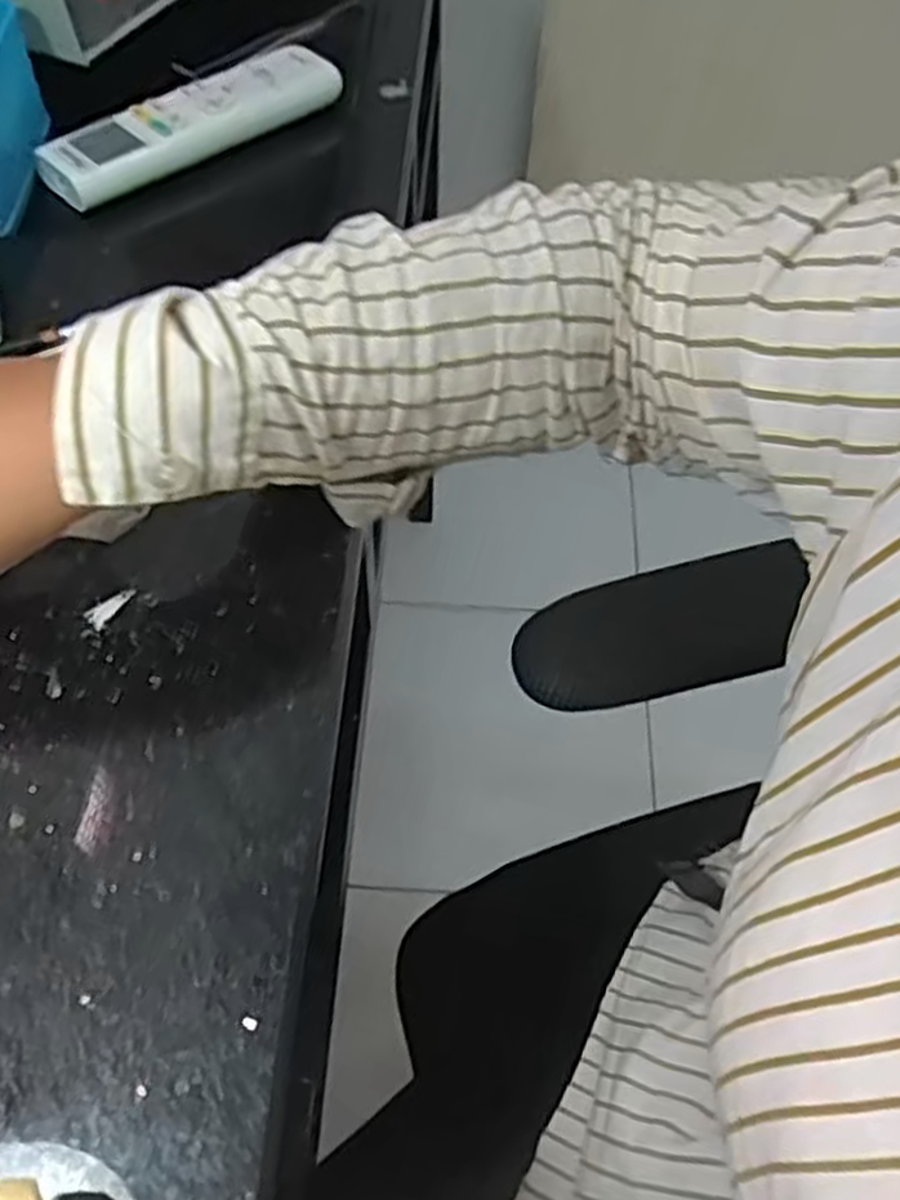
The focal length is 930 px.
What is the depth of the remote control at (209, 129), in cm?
50.8
